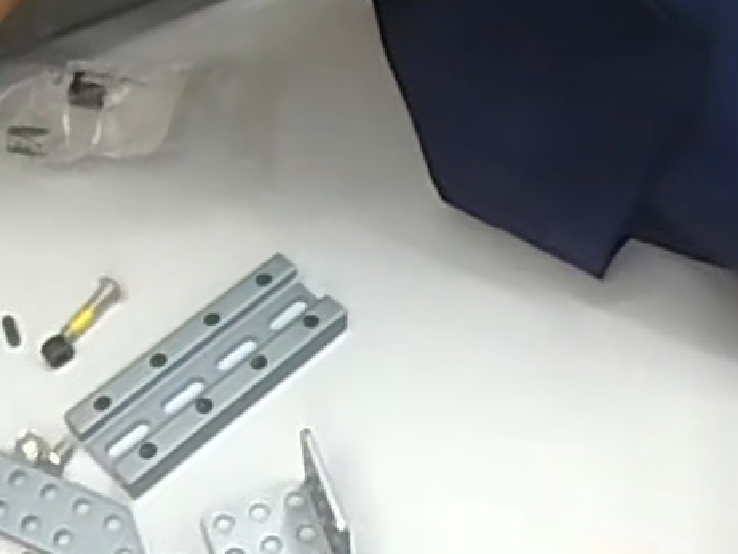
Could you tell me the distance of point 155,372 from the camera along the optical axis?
27.6 cm

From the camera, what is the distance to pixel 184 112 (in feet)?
1.033

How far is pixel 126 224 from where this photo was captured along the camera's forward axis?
0.305 m

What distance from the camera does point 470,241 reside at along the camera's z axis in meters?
0.302

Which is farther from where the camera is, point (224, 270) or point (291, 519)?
point (224, 270)

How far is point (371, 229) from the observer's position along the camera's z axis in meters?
0.304

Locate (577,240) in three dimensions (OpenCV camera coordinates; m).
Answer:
(0.048, -0.008, 0.291)

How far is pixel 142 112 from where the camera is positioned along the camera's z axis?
1.040 ft

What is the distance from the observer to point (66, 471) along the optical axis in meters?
0.269

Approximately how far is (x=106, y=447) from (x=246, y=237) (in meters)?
0.064

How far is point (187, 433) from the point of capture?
0.882 ft

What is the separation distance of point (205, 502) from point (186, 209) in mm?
76

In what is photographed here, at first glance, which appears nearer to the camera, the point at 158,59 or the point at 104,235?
the point at 104,235

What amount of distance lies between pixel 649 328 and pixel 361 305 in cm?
6.7

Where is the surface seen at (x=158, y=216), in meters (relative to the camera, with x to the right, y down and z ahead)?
(-0.052, -0.015, 0.305)

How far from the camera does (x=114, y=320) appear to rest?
0.293 m

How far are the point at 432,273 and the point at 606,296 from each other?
4.1 cm

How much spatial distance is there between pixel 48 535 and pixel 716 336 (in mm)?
156

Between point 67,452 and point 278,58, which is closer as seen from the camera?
point 67,452

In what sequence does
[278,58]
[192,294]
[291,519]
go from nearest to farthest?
[291,519], [192,294], [278,58]

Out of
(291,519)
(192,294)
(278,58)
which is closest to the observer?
(291,519)

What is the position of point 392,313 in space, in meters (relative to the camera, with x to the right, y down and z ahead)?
(0.005, 0.009, 0.297)

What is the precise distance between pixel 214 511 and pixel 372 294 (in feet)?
0.216
